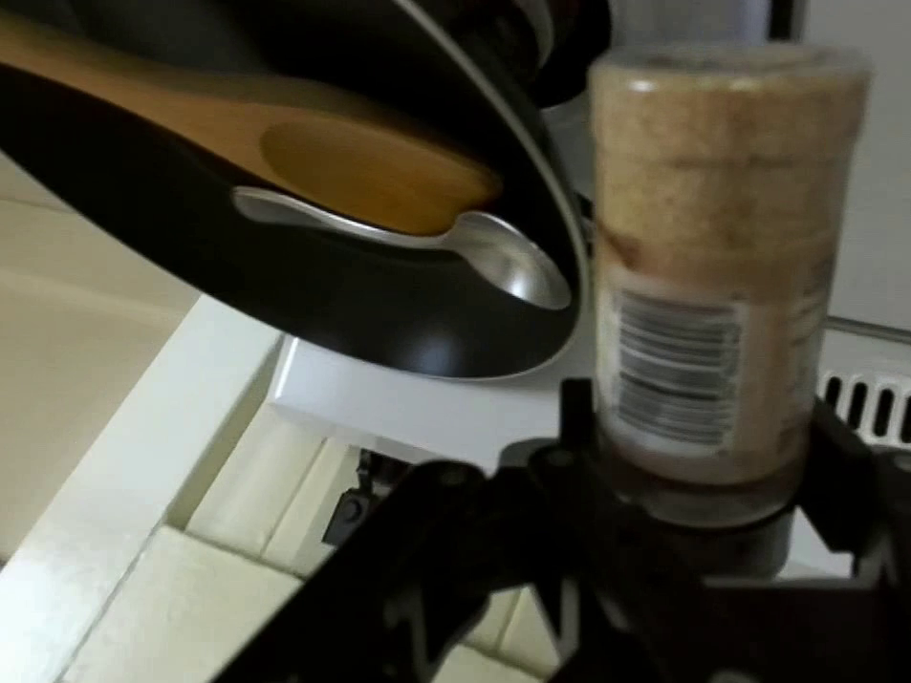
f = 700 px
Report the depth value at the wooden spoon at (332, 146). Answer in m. roughly 0.231 m
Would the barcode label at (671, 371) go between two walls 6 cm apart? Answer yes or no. yes
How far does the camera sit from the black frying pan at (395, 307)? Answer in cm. roughly 34.2 cm
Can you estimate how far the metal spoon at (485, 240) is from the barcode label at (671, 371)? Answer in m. roughly 0.154 m
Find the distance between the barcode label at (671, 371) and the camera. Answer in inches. roughly 4.9 in
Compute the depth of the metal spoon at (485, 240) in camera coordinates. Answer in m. roughly 0.263 m
